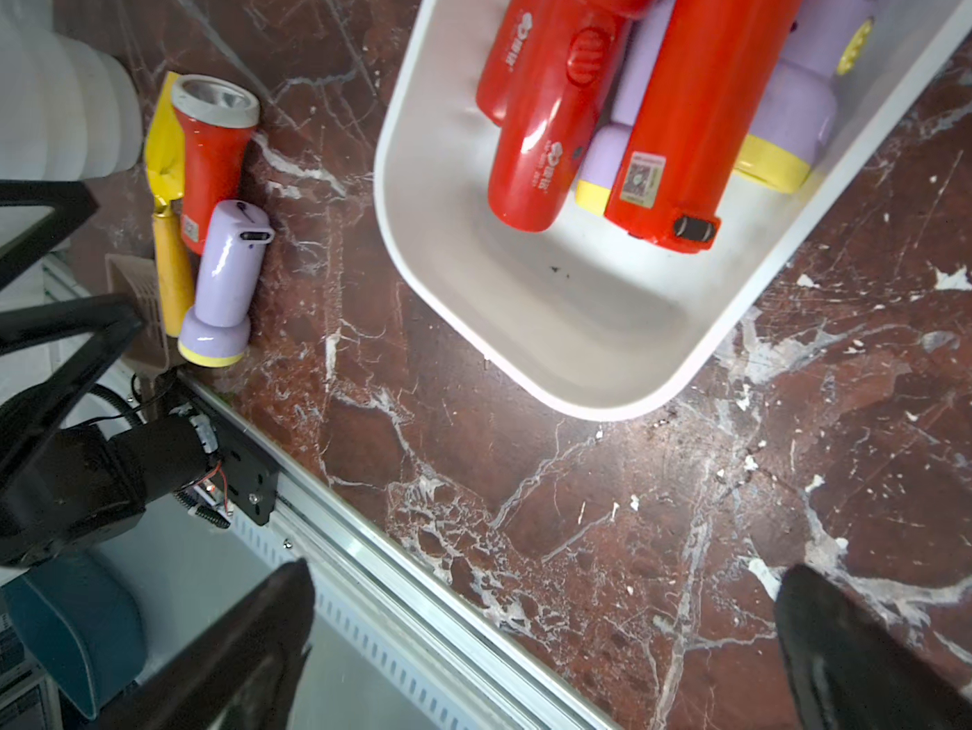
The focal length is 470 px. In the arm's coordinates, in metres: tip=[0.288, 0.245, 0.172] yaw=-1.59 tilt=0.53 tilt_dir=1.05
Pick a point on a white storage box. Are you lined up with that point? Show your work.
White storage box: pixel (599, 316)
Going straight down, the gripper lands at: (657, 406)
Offset right in the image: about -0.045 m
Offset up in the image: about 0.016 m
Image right, in the arm's axes = (cos(yaw), sin(yaw)) = (cos(-1.59), sin(-1.59)) = (-0.019, -1.000)
Image up, in the arm's axes = (-sin(yaw), cos(yaw)) = (1.000, -0.019)
Move = offset right * image right + offset up * image up = -0.045 * (-0.019, -1.000) + 0.016 * (1.000, -0.019) = (0.017, 0.045) m
Target = tip + move = (0.288, 0.245) + (0.017, 0.045) = (0.305, 0.290) m
Length of the move = sqrt(0.017^2 + 0.045^2) = 0.048 m
Lined up (within 0.02 m)? 0.048 >= 0.02, so no
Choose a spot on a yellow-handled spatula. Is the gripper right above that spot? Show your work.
Yellow-handled spatula: pixel (163, 148)
Going straight down, the gripper lands at: (657, 406)
Offset right in the image: about -0.387 m
Offset up in the image: about 0.105 m
Image right, in the arm's axes = (cos(yaw), sin(yaw)) = (cos(-1.59), sin(-1.59)) = (-0.019, -1.000)
Image up, in the arm's axes = (-sin(yaw), cos(yaw)) = (1.000, -0.019)
Move = offset right * image right + offset up * image up = -0.387 * (-0.019, -1.000) + 0.105 * (1.000, -0.019) = (0.112, 0.385) m
Target = tip + move = (0.288, 0.245) + (0.112, 0.385) = (0.400, 0.630) m
Length of the move = sqrt(0.112^2 + 0.385^2) = 0.401 m
Lined up (within 0.02 m)? 0.401 >= 0.02, so no
